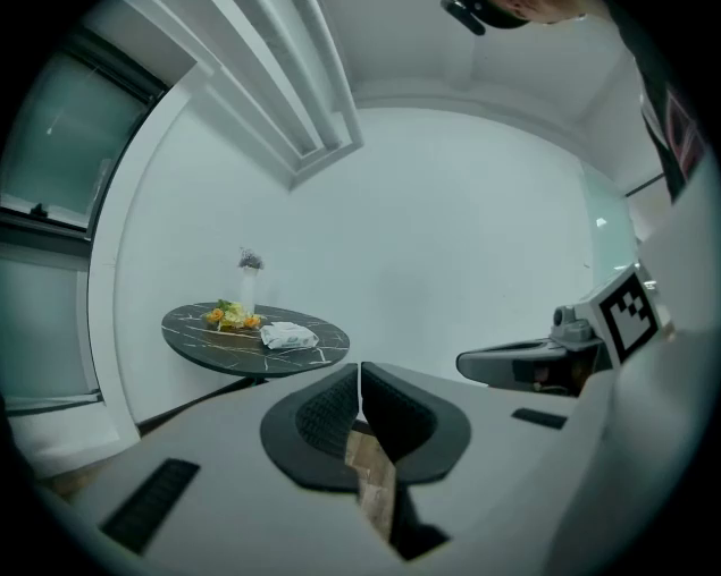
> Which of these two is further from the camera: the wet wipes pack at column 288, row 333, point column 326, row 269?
Point column 326, row 269
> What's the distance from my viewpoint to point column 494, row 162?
Approximately 81.6 cm
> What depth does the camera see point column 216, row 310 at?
Approximately 52.5 cm
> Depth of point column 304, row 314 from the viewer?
Approximately 109.3 cm
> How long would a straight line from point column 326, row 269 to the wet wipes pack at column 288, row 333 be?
Approximately 61.2 cm
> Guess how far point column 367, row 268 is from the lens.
Approximately 101.6 cm
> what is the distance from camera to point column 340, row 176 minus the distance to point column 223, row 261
Approximately 27.8 cm
